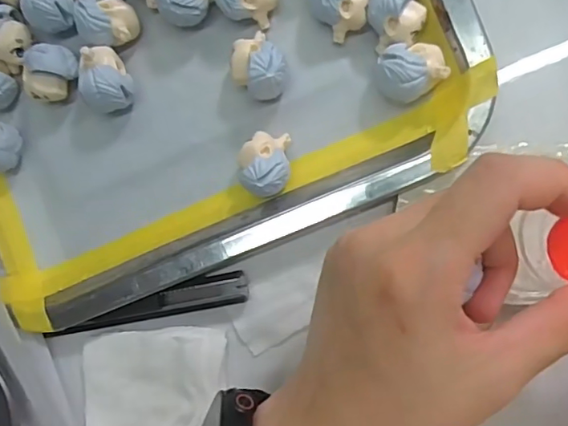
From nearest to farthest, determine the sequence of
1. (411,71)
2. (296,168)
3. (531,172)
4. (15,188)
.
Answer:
1. (531,172)
2. (411,71)
3. (296,168)
4. (15,188)

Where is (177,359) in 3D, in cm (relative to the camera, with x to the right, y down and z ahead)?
(-5.1, 7.1, 25.4)

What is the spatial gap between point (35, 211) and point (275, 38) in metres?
0.15

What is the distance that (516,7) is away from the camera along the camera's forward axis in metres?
0.24

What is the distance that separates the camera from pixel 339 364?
16.1cm

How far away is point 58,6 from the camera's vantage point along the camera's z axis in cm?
24.2

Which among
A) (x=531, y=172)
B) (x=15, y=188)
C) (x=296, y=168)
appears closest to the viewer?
(x=531, y=172)

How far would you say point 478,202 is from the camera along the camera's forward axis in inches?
5.60

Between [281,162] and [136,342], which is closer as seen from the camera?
[281,162]

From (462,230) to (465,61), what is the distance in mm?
109

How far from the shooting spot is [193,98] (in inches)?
9.92

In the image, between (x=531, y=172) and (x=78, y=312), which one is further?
(x=78, y=312)

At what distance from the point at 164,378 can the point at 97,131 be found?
125 mm

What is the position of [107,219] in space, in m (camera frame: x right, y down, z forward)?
(-0.087, 0.003, 0.260)

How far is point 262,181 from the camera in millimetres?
229

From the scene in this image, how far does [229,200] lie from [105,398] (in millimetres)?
118

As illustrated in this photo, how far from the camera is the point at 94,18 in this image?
23.6 cm

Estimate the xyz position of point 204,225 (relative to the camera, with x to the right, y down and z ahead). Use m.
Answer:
(-0.038, 0.006, 0.249)

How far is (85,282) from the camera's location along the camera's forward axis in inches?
10.13

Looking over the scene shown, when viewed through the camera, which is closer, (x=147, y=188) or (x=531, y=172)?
(x=531, y=172)

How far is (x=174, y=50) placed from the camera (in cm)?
25.3

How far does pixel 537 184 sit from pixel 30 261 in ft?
0.78

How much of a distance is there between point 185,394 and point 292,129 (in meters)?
0.14
